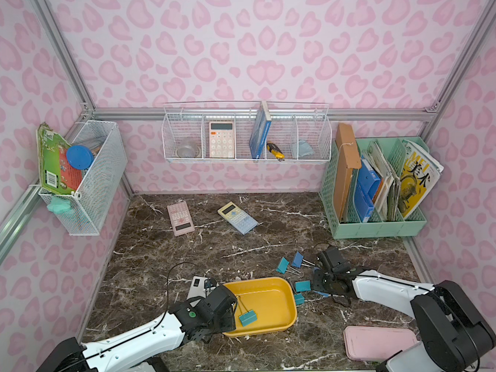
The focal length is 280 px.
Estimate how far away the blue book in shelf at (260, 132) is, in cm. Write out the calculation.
Endpoints: (252, 159), (268, 106)
Actual size ≈ 18.9 cm
Size in pixels = √((268 − 252)² + (159 − 106)²) = 55 px
Distance from the camera = focal length × actual size ÷ size in pixels = 280 × 18.9 ÷ 55 = 96.2 cm
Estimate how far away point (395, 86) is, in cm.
92.1
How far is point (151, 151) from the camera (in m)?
1.11
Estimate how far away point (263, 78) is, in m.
0.91
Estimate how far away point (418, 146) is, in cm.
101.1
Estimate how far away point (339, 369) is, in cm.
78.7
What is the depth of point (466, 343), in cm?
44.4
